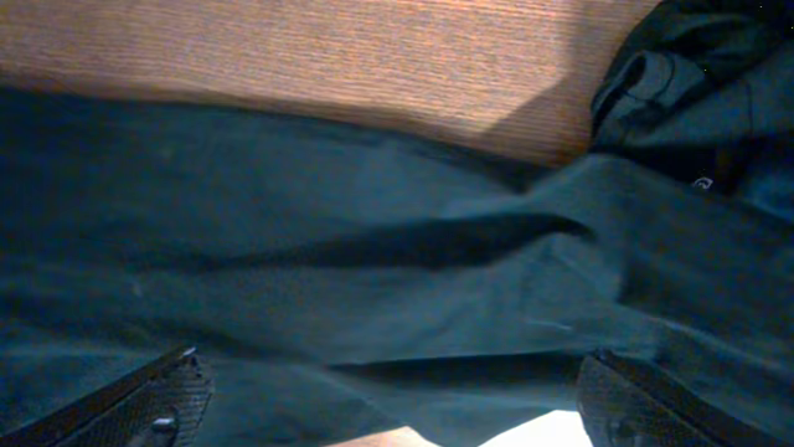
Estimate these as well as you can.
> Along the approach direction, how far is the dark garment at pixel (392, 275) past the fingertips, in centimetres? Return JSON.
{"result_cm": 16.6}
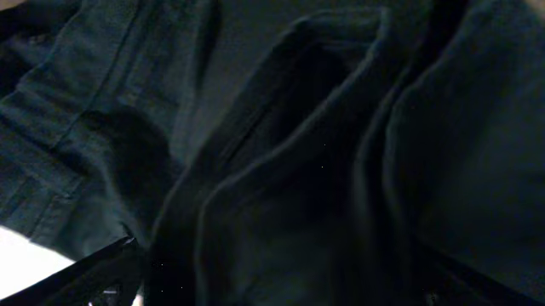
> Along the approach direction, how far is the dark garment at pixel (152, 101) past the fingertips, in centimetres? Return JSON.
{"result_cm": 9.9}
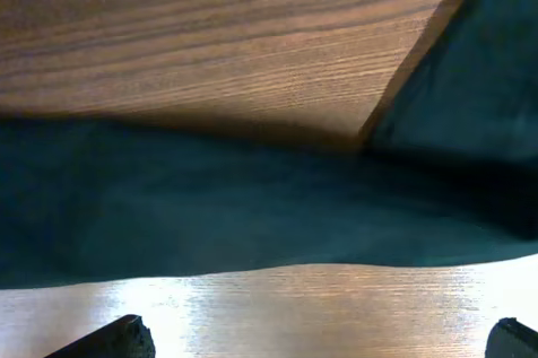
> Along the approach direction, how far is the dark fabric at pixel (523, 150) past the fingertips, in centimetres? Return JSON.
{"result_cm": 11.1}
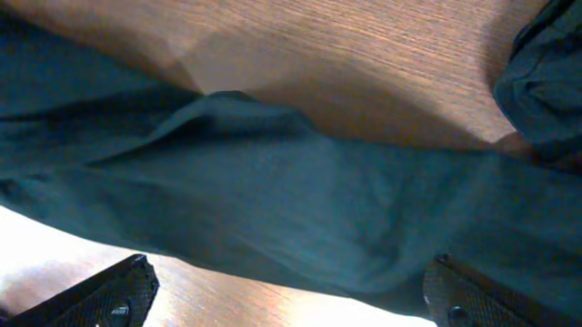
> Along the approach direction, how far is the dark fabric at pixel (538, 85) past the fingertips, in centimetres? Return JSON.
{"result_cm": 15.0}
